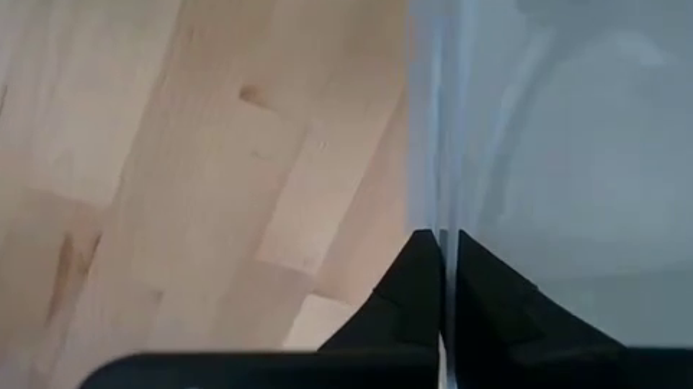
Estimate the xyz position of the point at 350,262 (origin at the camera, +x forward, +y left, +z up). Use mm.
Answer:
(345, -4, -50)

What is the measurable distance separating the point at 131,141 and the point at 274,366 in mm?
287

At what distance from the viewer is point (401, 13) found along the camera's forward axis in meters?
0.293

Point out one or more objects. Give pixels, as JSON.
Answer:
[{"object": "white basket", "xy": [440, 198]}]

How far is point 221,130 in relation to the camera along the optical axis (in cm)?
29.8

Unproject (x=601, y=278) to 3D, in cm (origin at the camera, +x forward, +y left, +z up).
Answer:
(23.6, -13.4, -4.4)

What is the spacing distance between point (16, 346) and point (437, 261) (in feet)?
1.111

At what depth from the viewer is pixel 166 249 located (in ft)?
1.042

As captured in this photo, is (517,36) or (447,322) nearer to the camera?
(447,322)

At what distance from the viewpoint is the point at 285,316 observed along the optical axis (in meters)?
0.351

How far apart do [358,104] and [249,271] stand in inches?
5.42

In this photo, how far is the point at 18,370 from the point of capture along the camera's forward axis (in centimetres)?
32.8

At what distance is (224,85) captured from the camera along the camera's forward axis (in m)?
0.289

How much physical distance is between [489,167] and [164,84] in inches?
7.62

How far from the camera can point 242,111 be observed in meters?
0.296

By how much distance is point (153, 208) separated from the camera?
30.7 centimetres

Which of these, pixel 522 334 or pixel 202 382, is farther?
pixel 522 334

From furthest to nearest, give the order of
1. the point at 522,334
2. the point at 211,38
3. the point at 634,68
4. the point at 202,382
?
the point at 211,38 > the point at 634,68 > the point at 522,334 > the point at 202,382
